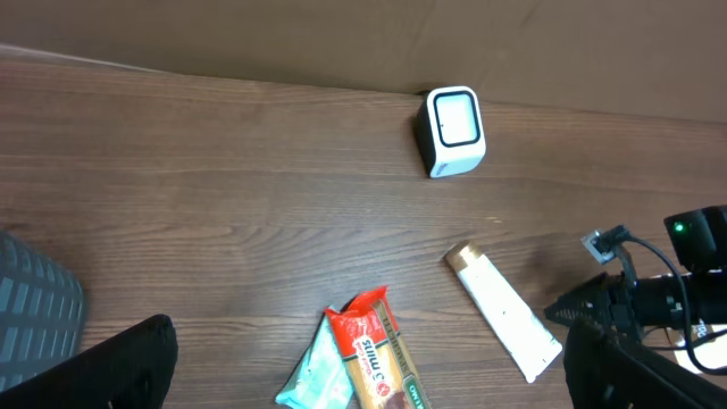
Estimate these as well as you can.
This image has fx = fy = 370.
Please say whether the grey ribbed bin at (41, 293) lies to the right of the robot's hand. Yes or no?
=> no
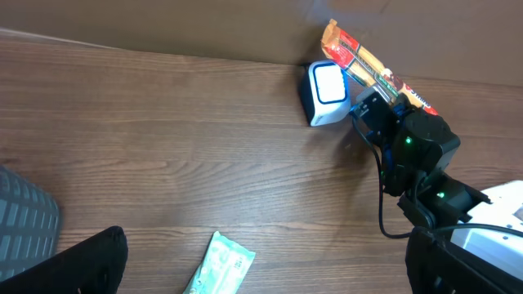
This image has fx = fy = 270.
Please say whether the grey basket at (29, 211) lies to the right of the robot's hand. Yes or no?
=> no
